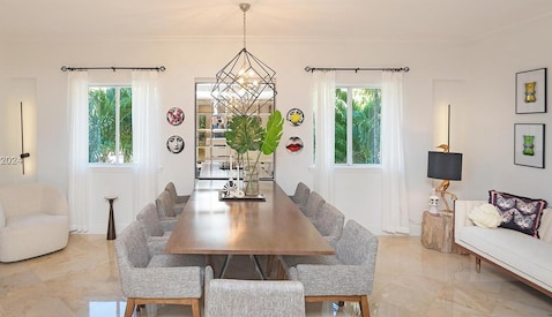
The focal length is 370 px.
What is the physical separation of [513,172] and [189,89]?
406 cm

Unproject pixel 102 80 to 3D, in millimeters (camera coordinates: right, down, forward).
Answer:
(-2352, -1061, 4838)

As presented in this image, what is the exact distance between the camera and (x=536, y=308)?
323cm

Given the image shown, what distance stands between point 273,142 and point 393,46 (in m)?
2.50

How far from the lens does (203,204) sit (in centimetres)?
341

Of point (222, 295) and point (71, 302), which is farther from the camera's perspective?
point (71, 302)

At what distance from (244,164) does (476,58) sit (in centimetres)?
337

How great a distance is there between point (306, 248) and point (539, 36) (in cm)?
373

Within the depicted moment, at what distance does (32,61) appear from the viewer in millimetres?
4708

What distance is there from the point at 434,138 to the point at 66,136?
198 inches

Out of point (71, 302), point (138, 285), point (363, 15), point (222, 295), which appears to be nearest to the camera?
point (222, 295)

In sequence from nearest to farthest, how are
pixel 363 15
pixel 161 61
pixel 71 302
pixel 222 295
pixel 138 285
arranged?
pixel 222 295
pixel 138 285
pixel 71 302
pixel 363 15
pixel 161 61

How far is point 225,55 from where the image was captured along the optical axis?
16.2 ft

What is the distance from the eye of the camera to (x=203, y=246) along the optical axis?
224 cm

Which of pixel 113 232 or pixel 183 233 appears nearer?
pixel 183 233

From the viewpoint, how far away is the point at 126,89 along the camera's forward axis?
4995 millimetres

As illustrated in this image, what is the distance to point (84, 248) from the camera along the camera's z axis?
4302 mm

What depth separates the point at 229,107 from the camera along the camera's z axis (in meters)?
4.86

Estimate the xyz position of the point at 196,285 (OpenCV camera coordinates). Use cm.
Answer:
(-50, 80, 230)

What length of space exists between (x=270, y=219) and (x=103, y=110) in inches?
130

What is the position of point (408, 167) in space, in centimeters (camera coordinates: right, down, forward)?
(180, 13, 529)

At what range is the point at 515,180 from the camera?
4529 mm
